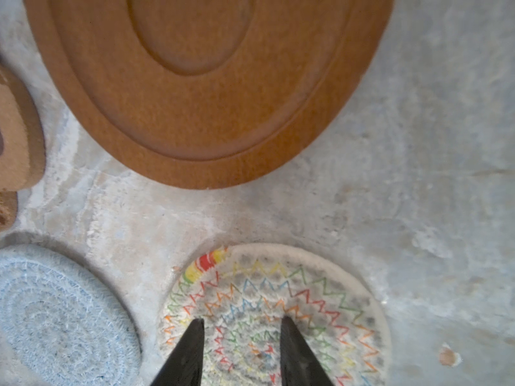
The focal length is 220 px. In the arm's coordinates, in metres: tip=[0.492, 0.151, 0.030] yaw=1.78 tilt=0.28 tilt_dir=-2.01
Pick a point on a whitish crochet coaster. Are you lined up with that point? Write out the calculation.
Whitish crochet coaster: at (247, 284)
Spot straight below the gripper: (238, 319)
Offset right in the image ≈ 0.004 m
Offset up in the image ≈ 0.018 m
Image right, in the arm's axes = (cos(yaw), sin(yaw)) = (cos(1.78), sin(1.78)) = (-0.208, 0.978)
Image up, in the arm's axes = (-sin(yaw), cos(yaw)) = (-0.978, -0.208)
Move = offset right × image right + offset up × image up = 0.004 × (-0.208, 0.978) + 0.018 × (-0.978, -0.208) = (-0.018, 0.000) m
New position = tip + move = (0.492, 0.151) + (-0.018, 0.000) = (0.474, 0.151) m
Distance to move = √((-0.018)² + 0.000²) = 0.018 m
Lined up (within 0.02 m)? 0.018 < 0.02, so yes
